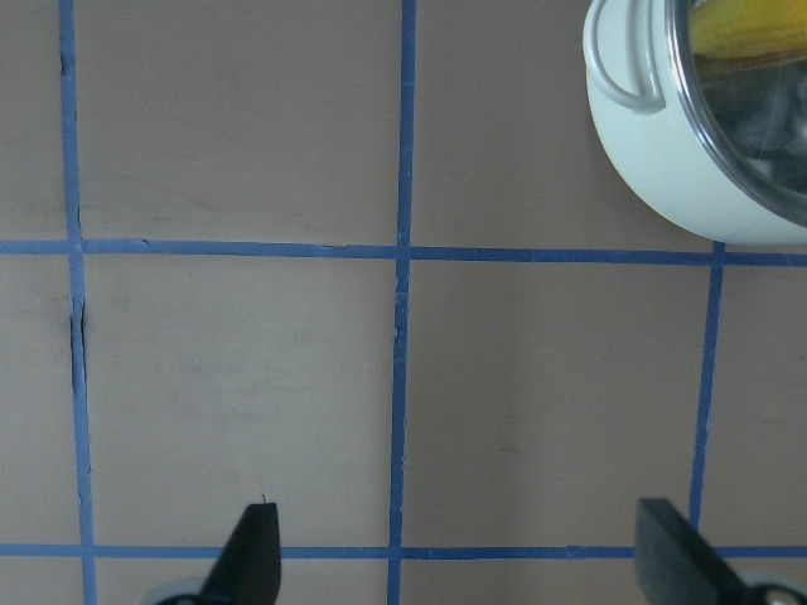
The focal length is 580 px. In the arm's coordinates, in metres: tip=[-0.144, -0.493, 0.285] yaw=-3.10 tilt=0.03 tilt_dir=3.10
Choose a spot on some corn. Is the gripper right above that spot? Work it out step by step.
Corn: at (726, 28)
Where the gripper would land: (413, 340)
Gap right in the picture ≈ 0.185 m
Gap up in the picture ≈ 0.199 m
Picture right, in the arm's axes = (cos(yaw), sin(yaw)) = (cos(-3.10), sin(-3.10)) = (-0.999, -0.042)
Picture up, in the arm's axes = (-sin(yaw), cos(yaw)) = (0.042, -0.999)
Move = gap right * picture right + gap up * picture up = 0.185 * (-0.999, -0.042) + 0.199 * (0.042, -0.999) = (-0.176, -0.207) m
Goal = tip + move = (-0.144, -0.493) + (-0.176, -0.207) = (-0.320, -0.700) m
Distance to move = sqrt((-0.176)^2 + (-0.207)^2) = 0.272 m
Lined up (within 0.02 m)? 0.272 >= 0.02, so no
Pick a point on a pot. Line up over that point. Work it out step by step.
Pot: at (699, 110)
Where the gripper would land: (413, 340)
Gap right in the picture ≈ 0.144 m
Gap up in the picture ≈ 0.140 m
Picture right, in the arm's axes = (cos(yaw), sin(yaw)) = (cos(-3.10), sin(-3.10)) = (-0.999, -0.042)
Picture up, in the arm's axes = (-sin(yaw), cos(yaw)) = (0.042, -0.999)
Move = gap right * picture right + gap up * picture up = 0.144 * (-0.999, -0.042) + 0.140 * (0.042, -0.999) = (-0.138, -0.146) m
Goal = tip + move = (-0.144, -0.493) + (-0.138, -0.146) = (-0.282, -0.639) m
Distance to move = sqrt((-0.138)^2 + (-0.146)^2) = 0.201 m
Already lined up (within 0.02 m)? 0.201 >= 0.02, so no
